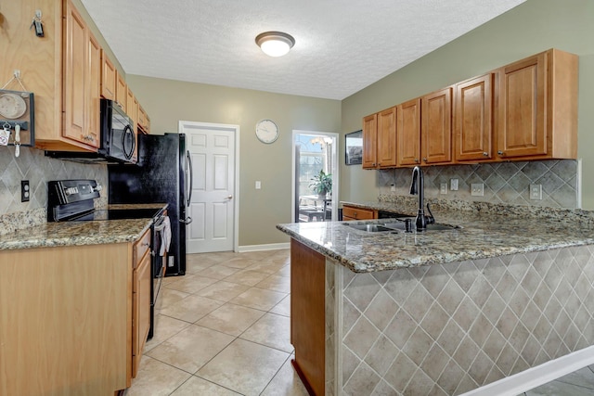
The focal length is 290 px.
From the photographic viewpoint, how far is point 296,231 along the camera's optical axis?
5.18 feet

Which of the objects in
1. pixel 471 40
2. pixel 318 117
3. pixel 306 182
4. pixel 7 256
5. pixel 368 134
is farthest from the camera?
pixel 306 182

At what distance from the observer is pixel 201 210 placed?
4.57 m

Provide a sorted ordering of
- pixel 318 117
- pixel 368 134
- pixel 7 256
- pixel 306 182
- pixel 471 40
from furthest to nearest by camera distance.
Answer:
1. pixel 306 182
2. pixel 318 117
3. pixel 368 134
4. pixel 471 40
5. pixel 7 256

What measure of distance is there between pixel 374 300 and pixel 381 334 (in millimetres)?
161

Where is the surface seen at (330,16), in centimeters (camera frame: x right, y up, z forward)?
(31, 168, 268)

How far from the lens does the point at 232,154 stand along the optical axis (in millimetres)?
4703

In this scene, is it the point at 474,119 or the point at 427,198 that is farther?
the point at 427,198

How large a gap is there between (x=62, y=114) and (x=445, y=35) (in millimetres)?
3375

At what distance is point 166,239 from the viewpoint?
8.94 feet

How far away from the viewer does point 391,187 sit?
13.1ft

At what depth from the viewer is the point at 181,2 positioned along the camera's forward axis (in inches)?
97.4

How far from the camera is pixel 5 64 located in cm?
136

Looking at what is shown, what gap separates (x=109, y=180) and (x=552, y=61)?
4150 mm

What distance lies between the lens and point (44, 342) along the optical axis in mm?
1361

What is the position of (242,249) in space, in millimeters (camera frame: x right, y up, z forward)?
(-885, -847, 4730)

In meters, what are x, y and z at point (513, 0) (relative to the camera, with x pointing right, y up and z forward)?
(1.81, 1.65, 2.42)

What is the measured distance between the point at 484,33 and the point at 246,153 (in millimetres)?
3370

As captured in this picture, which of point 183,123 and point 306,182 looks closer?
point 183,123

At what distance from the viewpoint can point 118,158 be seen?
2227 millimetres

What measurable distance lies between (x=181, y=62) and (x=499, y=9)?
3.44 m

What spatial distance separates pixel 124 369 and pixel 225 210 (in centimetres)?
333
